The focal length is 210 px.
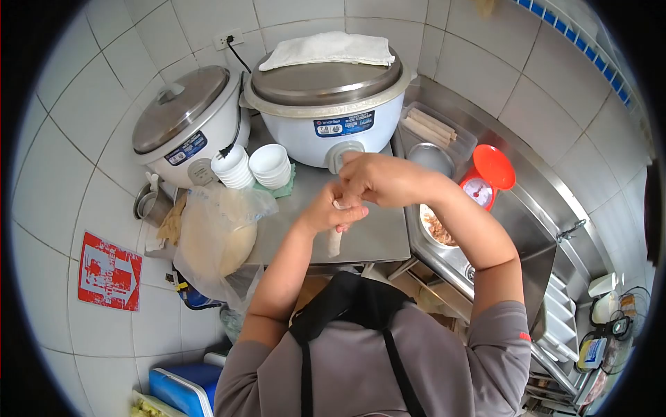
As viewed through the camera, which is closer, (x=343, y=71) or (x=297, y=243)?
(x=297, y=243)

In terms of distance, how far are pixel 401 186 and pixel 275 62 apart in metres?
0.427

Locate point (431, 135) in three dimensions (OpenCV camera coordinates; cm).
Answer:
(36.6, -30.1, 72.5)

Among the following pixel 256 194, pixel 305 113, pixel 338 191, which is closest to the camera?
pixel 338 191

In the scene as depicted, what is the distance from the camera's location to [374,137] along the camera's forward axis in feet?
1.754

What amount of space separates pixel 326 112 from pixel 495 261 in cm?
39.9

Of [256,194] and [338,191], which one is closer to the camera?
[338,191]

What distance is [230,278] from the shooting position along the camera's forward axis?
0.545 metres

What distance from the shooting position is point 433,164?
64.1 centimetres

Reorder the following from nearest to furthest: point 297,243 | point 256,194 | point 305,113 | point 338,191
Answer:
point 338,191 < point 297,243 < point 305,113 < point 256,194

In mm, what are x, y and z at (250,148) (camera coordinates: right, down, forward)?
(-342, -259, 769)

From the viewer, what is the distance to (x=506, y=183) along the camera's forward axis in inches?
19.36

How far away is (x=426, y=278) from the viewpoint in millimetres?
1275

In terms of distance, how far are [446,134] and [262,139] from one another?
75.5 cm

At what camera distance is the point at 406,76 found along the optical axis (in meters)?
0.423

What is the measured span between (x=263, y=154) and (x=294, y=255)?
34.6 centimetres

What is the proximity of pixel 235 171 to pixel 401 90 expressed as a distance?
0.476 meters

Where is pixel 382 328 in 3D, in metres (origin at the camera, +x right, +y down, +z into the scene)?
(0.063, 0.156, 0.255)

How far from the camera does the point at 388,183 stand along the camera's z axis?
0.224 metres

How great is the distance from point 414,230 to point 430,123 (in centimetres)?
46.6

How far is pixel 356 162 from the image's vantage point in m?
0.249

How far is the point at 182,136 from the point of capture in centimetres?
43.0

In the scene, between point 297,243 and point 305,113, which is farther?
point 305,113
